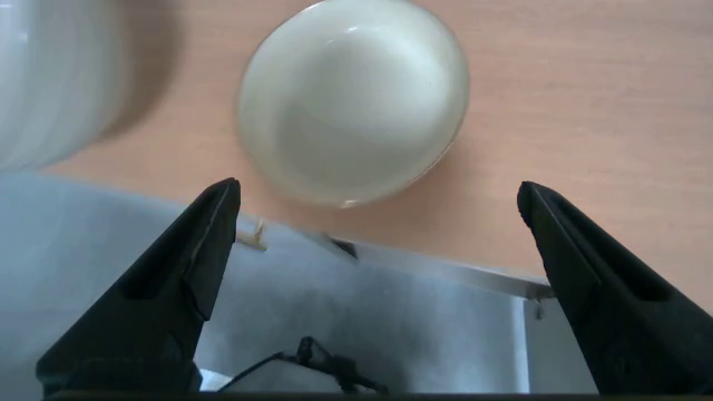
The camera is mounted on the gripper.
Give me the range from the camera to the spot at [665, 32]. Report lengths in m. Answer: About 0.227 meters.
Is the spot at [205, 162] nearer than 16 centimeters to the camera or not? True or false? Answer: false
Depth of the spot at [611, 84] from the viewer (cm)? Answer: I'd estimate 22.1 centimeters.
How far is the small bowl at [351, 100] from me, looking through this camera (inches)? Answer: It's 9.8 inches away.
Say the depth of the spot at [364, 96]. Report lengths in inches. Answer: 9.8 inches from the camera.
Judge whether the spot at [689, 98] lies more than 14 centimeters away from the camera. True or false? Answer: true
